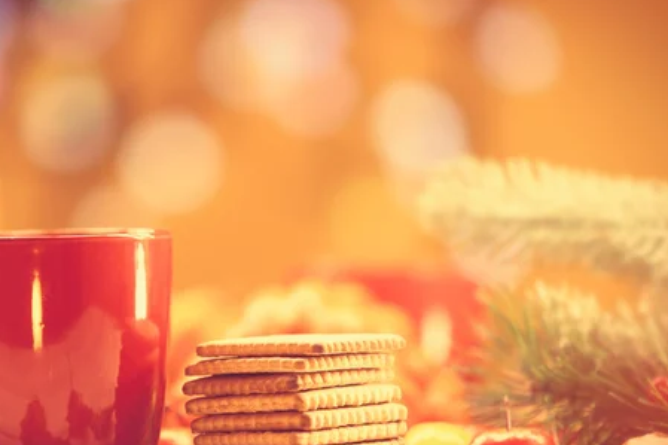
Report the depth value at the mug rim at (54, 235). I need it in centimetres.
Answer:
67.9 centimeters
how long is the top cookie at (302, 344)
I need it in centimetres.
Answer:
7.3 centimeters
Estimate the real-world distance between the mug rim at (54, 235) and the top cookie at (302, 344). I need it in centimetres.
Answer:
9.4 centimeters
